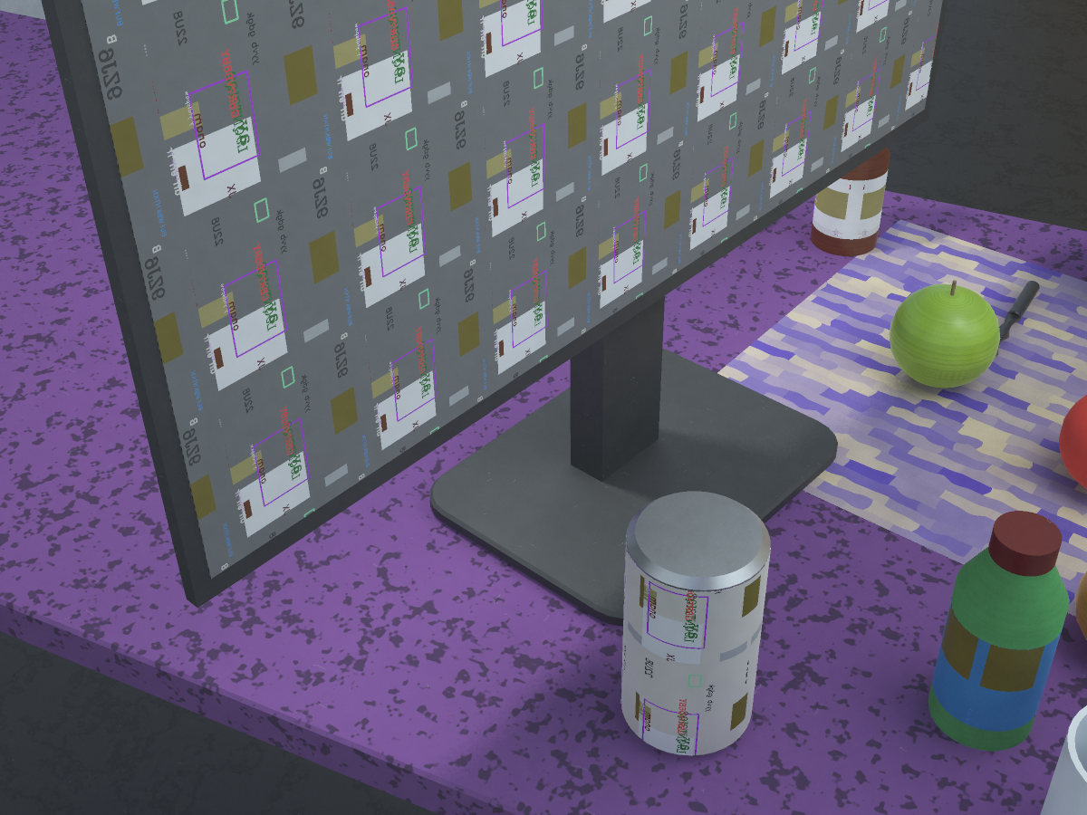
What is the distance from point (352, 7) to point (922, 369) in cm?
50.3

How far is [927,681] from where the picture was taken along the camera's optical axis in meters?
0.716

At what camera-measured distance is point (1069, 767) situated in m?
0.585

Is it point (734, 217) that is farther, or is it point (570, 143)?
point (734, 217)

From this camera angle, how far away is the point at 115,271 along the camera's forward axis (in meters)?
0.489

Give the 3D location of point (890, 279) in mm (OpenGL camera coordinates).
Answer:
(258, 95, -1025)

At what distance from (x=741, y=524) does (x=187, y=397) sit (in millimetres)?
255

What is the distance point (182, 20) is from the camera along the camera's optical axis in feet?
1.527

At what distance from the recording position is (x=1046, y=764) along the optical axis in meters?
0.673

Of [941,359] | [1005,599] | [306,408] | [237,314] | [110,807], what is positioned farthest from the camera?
[110,807]

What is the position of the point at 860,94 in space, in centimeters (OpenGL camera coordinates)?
(19.7, 19.5, -86.0)

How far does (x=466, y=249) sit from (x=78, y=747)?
1207 millimetres

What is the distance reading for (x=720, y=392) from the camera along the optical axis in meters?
0.901

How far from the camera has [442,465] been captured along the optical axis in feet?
2.828

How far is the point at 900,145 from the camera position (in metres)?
2.805

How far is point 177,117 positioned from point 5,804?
129.7cm

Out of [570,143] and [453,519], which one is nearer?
[570,143]

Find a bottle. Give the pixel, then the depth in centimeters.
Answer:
(1000,636), 63.4 centimeters

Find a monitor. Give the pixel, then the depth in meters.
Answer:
[459,248], 0.625 meters
